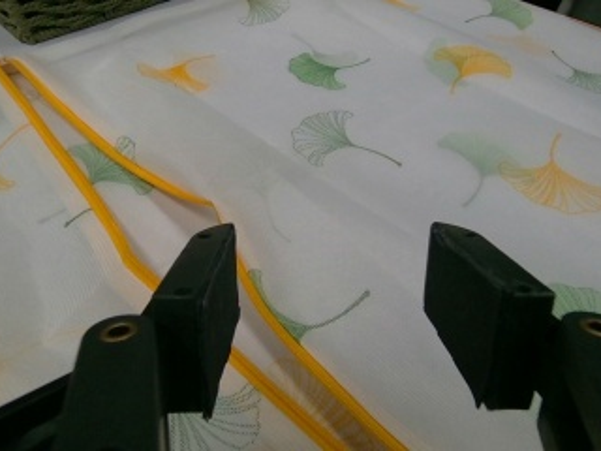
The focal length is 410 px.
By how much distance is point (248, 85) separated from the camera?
275mm

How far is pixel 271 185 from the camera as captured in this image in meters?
0.216

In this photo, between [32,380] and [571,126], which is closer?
[32,380]

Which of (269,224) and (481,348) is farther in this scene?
(269,224)

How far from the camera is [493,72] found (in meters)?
0.309

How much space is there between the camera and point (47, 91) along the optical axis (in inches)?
9.75

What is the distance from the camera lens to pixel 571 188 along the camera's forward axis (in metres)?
0.234

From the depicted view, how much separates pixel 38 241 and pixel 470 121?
25.7 cm

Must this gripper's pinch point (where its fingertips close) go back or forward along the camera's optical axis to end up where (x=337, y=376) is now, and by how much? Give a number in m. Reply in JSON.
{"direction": "forward", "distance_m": 0.044}

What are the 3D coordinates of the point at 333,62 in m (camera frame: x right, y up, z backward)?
(0.024, 0.121, -0.303)

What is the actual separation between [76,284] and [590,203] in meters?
0.267

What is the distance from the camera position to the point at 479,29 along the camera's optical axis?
354mm

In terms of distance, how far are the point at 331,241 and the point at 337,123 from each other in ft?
0.309

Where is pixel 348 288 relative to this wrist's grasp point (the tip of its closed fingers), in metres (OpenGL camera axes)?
(0.013, -0.019, -0.069)

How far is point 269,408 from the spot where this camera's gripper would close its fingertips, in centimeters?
7.1

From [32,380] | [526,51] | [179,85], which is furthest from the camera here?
[526,51]

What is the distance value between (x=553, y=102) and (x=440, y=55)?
8.9 centimetres

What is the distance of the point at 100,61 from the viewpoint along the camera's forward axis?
276 mm

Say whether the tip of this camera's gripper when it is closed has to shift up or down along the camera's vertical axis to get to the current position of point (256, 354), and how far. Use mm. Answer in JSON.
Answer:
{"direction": "down", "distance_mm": 42}

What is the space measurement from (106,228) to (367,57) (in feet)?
0.748

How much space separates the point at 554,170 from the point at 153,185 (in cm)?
23.0

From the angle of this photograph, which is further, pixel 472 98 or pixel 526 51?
pixel 526 51

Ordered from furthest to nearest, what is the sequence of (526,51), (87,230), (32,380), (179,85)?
(526,51) → (179,85) → (87,230) → (32,380)

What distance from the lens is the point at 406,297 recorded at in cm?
18.1

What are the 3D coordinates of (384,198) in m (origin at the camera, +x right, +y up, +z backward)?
(0.045, 0.014, -0.218)

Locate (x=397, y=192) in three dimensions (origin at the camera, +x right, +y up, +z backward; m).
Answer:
(0.052, 0.018, -0.221)

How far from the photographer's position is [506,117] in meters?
0.273
